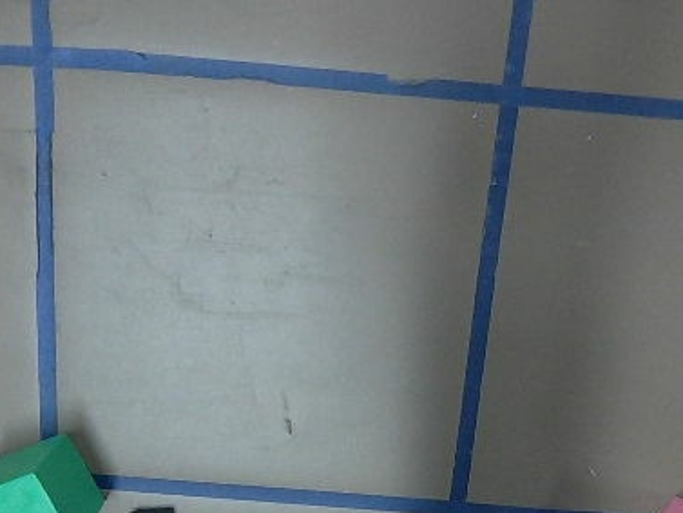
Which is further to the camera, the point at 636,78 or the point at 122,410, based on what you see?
the point at 122,410

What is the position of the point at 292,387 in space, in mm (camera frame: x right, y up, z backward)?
(-28, -74, -479)

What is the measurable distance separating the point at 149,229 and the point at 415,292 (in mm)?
148

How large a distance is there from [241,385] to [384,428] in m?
0.09

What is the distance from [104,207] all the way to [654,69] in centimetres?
29.6

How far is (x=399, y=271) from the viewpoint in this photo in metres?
0.46

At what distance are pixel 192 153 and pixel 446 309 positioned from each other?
160 mm

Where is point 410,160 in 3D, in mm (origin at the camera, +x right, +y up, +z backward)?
(36, 50, -449)

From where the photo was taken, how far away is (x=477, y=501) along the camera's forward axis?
0.49 meters

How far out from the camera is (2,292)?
1.552 feet

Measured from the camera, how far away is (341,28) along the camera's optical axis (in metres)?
0.44

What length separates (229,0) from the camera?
43.7 cm

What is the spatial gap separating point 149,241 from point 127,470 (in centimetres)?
13.8

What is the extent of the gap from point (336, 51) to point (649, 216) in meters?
0.19

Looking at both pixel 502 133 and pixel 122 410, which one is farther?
pixel 122 410

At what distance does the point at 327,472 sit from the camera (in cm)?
48.9

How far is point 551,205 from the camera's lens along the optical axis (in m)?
0.45

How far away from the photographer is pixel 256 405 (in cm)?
48.2

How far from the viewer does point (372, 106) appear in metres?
0.45

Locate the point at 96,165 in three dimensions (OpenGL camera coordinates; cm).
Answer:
(-12.9, 4.7, -45.7)
